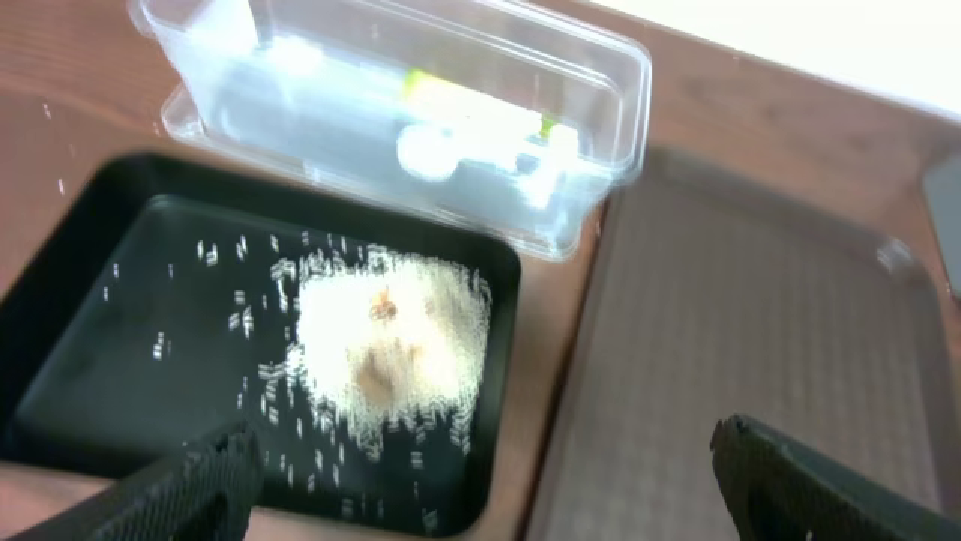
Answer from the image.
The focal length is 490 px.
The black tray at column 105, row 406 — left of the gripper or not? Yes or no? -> Yes
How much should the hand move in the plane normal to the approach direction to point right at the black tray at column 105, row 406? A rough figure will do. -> It's 0.21m to the left and 0.12m down.
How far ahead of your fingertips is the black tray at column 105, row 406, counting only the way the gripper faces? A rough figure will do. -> The black tray at column 105, row 406: 0.14m.
